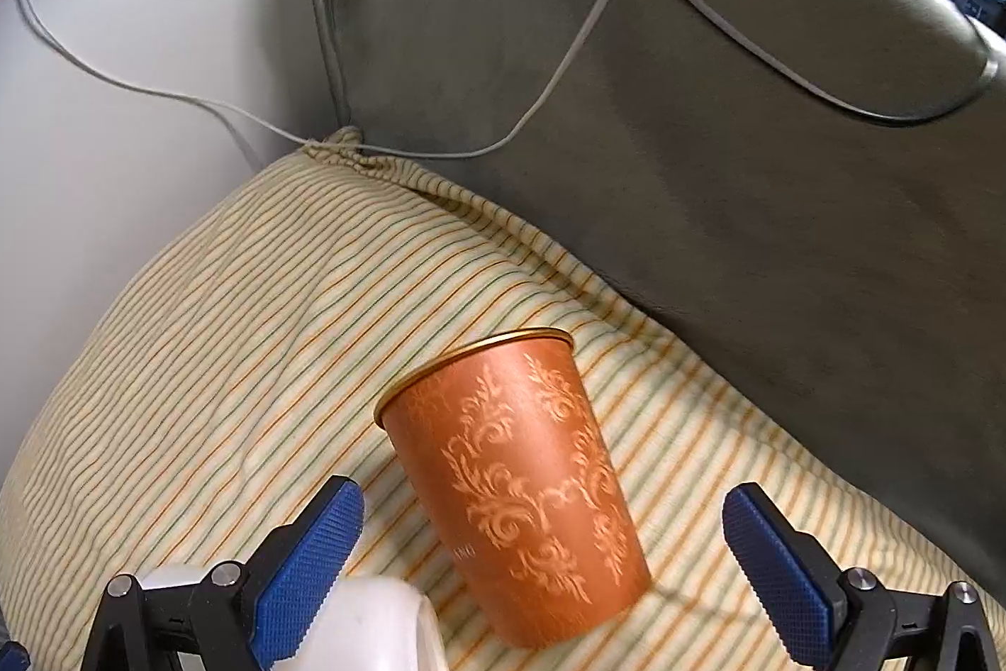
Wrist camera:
### Grasp planning: width of the copper-orange patterned cup near (492, 428)? Use a full sentence.
The physical width of the copper-orange patterned cup near (492, 428) comes out to 5.4 centimeters.

### I need to know which is nearer the camera, the copper-orange patterned cup near (492, 428) or the soft beige striped cushion near (227, 383). Use a full sentence.
Of the copper-orange patterned cup near (492, 428) and the soft beige striped cushion near (227, 383), the shallower in depth is the copper-orange patterned cup.

